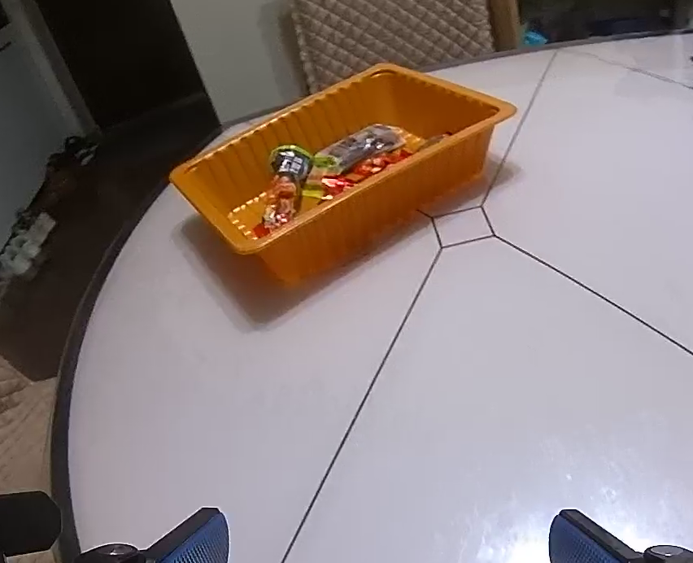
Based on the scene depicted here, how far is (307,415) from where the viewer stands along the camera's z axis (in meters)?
0.404

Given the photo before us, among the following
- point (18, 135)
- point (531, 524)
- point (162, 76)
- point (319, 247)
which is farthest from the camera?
point (162, 76)

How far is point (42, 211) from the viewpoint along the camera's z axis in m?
2.580

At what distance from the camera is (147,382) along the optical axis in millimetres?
476

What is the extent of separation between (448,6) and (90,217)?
185.0 cm

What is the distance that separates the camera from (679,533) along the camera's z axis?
27.1cm

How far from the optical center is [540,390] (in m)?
0.368

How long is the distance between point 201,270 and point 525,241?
0.979 feet

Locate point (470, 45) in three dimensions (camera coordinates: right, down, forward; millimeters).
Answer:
(274, -551, 1312)

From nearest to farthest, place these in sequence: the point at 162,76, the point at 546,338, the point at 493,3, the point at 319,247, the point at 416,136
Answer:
the point at 546,338 → the point at 319,247 → the point at 416,136 → the point at 493,3 → the point at 162,76

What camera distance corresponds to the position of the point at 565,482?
12.42 inches

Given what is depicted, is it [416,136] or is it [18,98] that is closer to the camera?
[416,136]

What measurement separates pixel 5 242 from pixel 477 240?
8.212 feet

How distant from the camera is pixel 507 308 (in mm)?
429

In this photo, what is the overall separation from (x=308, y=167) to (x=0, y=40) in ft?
9.143

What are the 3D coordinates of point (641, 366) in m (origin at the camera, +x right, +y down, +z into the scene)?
(0.191, 0.051, 0.358)

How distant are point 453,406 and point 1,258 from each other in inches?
96.92

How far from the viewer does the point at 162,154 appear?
2.738 m

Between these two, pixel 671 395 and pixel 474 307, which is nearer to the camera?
pixel 671 395

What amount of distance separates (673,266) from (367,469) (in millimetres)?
276

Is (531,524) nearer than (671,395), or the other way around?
(531,524)

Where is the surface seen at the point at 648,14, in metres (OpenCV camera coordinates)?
(0.804, -0.770, 1.415)

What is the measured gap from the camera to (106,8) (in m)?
2.787
